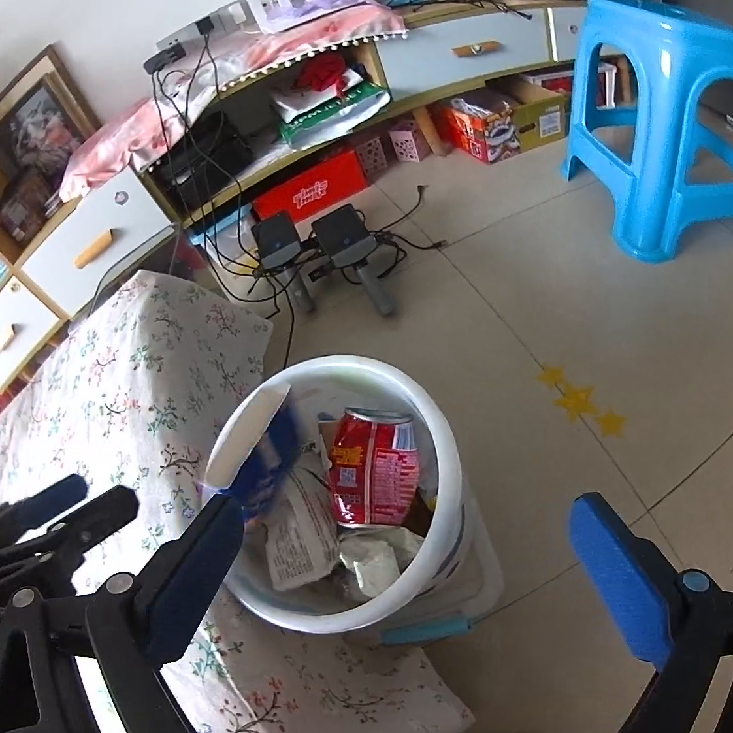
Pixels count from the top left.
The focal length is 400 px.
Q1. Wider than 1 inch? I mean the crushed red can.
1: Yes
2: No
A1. 1

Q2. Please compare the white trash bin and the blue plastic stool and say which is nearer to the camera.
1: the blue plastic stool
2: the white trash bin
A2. 2

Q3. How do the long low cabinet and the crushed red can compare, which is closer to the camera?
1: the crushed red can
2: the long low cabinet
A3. 1

